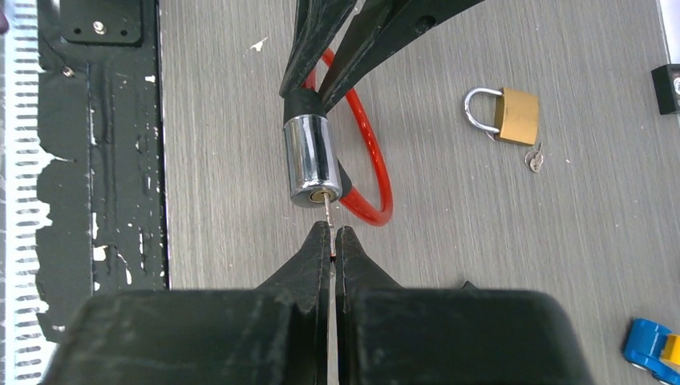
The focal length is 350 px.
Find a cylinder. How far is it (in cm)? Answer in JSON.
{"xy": [313, 160], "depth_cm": 15.6}
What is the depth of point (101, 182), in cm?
32.9
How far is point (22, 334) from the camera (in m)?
0.300
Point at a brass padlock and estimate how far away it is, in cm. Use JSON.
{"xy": [516, 130], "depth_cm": 42.5}
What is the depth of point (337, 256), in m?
0.110
